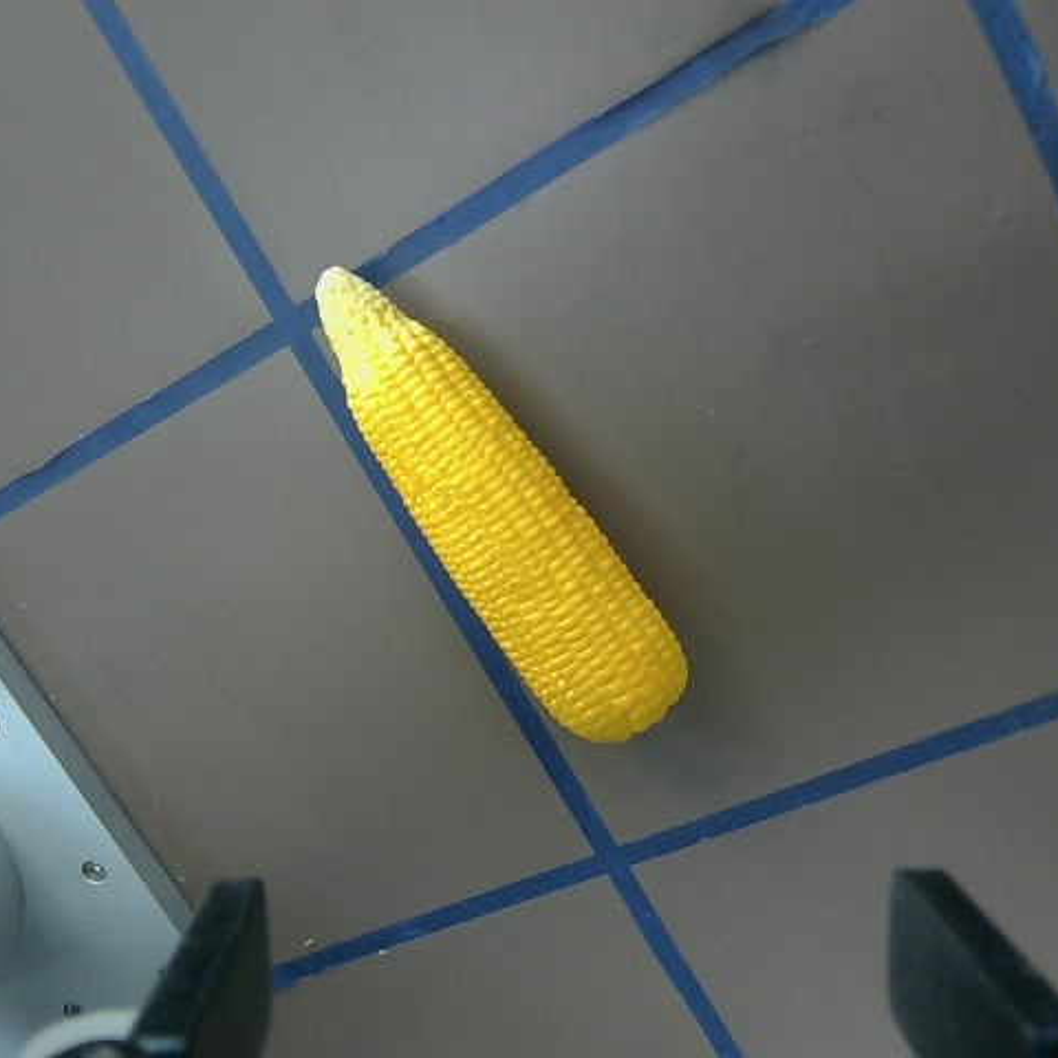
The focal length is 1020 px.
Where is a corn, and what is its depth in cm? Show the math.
Pixel: (596, 651)
Opposite edges: (328, 270), (647, 725)
Size in the image = √((647 - 328)² + (725 - 270)²) = 556 px
True size ≈ 18.1 cm
Distance from the camera = focal length × true size / size in the image = 1020 × 18.1 / 556 = 33.2 cm
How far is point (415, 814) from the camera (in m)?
0.417
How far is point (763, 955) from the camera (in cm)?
40.3
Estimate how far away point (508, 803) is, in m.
0.406
